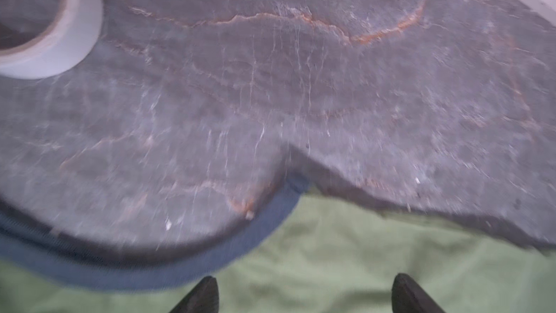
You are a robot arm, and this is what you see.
(1) Quick one, camera's view: which side of the grey trim strap seen at (86, 272) is closer to the gripper, left or right?
Solution: Right
(2) Which way should the green cloth seen at (550, 311) slide to get closer to the centre of the photo, right or left?
Solution: Left
(3) Reading the image line by line, starting at the top like a page of text, which of the tape roll seen at (43, 57) or the grey trim strap seen at (86, 272) comes later?
Solution: The grey trim strap
(4) To get the green cloth seen at (550, 311) out of the picture by the longest sideways route, do I slide it left or right?
Solution: Left
(5) Suppose the robot wants the grey trim strap seen at (86, 272) to leave its view as fast as possible. Should it rotate the camera left or right?
Solution: Right
